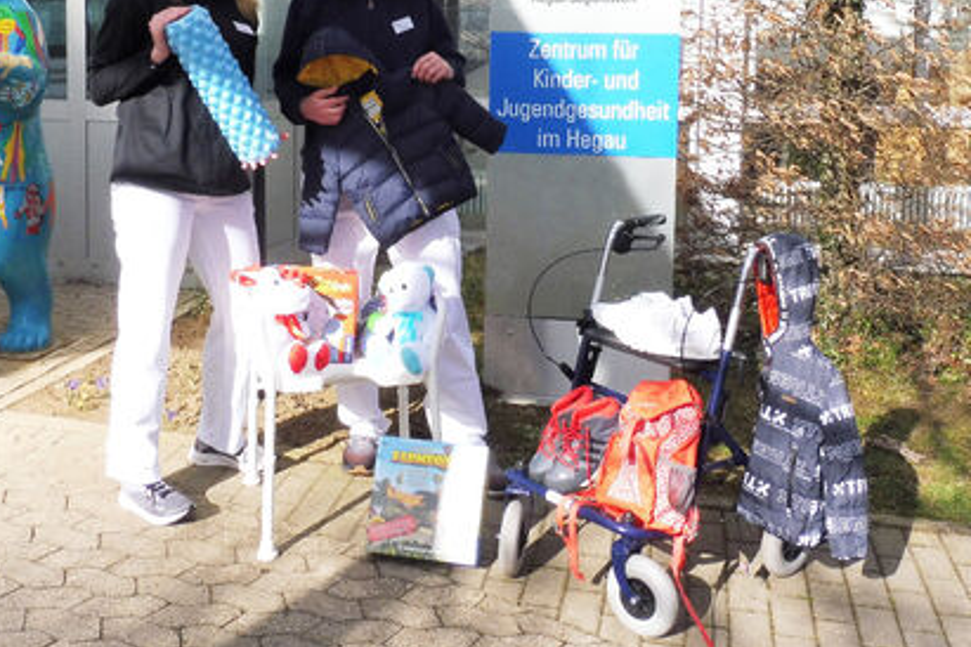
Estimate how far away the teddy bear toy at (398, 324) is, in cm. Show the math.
Edge pixels: (397, 264), (388, 384)
Actual size ≈ 34.9 cm
Apparent size = √((397 − 388)² + (384 − 264)²) = 120 px
Focal length ≈ 1160 px
Depth = focal length × actual size ÷ apparent size = 1160 × 34.9 ÷ 120 = 337.4 cm
